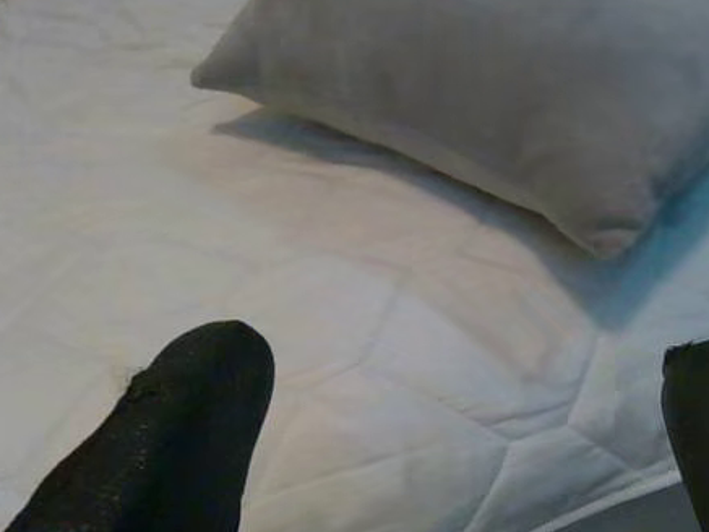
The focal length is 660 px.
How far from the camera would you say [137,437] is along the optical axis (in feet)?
0.23

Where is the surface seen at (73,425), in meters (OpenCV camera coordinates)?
(-0.149, 0.086, 0.362)

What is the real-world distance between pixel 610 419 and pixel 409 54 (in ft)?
0.81

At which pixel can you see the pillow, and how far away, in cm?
[537,70], 36.1 cm

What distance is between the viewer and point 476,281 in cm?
40.2

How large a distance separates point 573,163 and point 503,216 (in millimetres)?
98

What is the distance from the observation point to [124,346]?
0.41m

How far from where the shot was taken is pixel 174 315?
1.377 ft

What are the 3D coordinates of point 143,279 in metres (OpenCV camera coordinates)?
(-0.139, 0.010, 0.455)

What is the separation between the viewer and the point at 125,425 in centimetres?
7.2

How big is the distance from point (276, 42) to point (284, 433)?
296 mm

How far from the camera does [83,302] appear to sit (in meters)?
0.45

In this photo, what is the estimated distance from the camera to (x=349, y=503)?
0.33 metres

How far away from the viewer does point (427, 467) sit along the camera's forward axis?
336 millimetres

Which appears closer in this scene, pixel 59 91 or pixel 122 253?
pixel 122 253

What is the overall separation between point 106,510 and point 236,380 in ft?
0.10

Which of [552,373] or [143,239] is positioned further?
[143,239]
